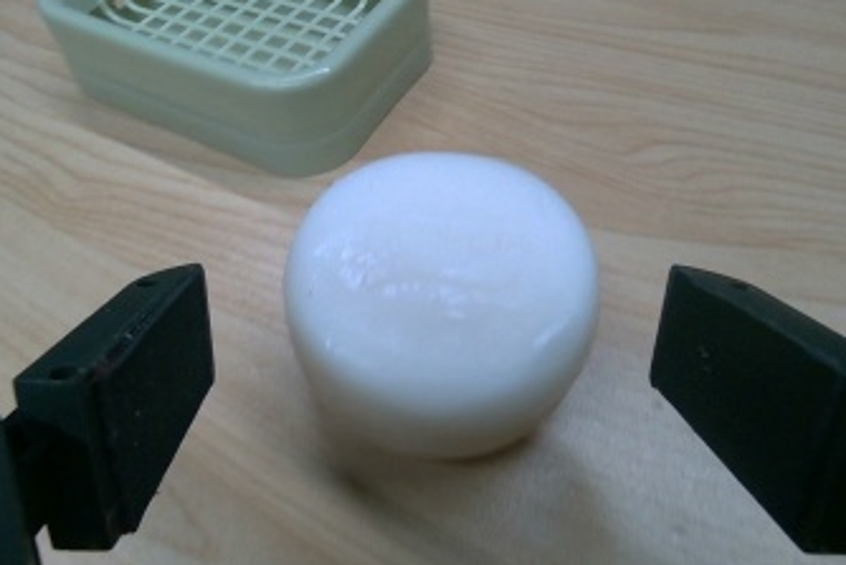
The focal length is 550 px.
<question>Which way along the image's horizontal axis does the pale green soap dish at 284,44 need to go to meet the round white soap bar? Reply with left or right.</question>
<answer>Right.</answer>
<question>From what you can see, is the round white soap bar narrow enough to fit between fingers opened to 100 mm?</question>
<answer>Yes.</answer>
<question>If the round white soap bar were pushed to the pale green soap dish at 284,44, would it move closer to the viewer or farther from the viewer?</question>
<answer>Farther.</answer>
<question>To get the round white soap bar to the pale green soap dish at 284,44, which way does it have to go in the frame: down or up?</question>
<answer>Up.</answer>
